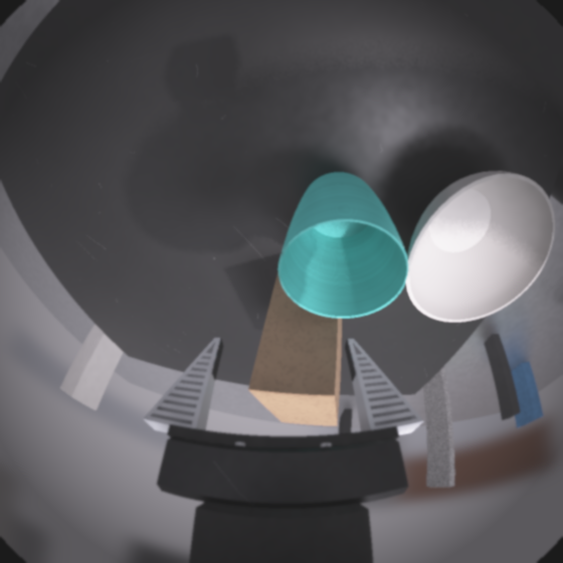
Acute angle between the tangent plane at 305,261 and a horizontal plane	86°
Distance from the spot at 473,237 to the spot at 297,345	23.0 centimetres
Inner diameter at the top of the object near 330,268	8.5 centimetres
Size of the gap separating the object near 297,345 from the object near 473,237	6.3 centimetres
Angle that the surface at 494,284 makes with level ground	61°
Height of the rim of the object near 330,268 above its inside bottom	10.0 centimetres
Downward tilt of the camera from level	44°
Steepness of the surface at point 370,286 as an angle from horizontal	88°
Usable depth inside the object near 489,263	6.8 centimetres
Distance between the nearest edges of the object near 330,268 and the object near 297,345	0.9 centimetres
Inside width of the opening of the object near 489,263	16.2 centimetres
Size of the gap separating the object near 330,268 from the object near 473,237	1.1 centimetres
